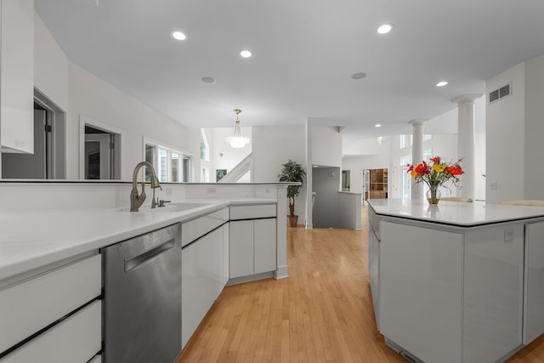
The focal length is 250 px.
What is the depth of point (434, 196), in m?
2.314
